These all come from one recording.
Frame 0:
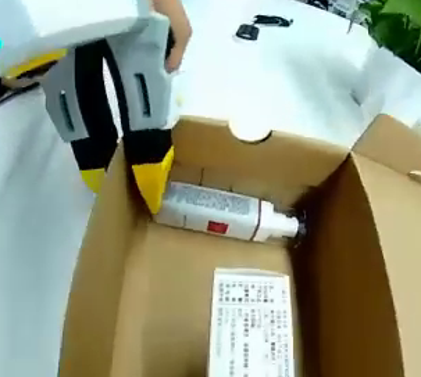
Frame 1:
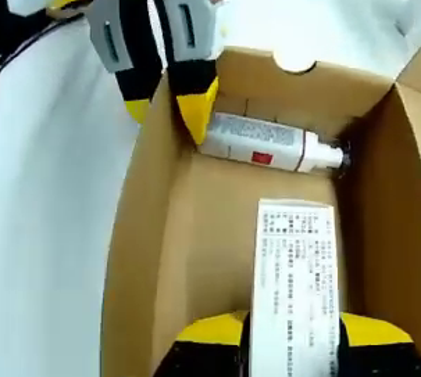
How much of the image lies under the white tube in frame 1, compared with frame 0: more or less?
more
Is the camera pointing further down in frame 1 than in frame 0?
yes
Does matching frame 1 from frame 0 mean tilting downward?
yes
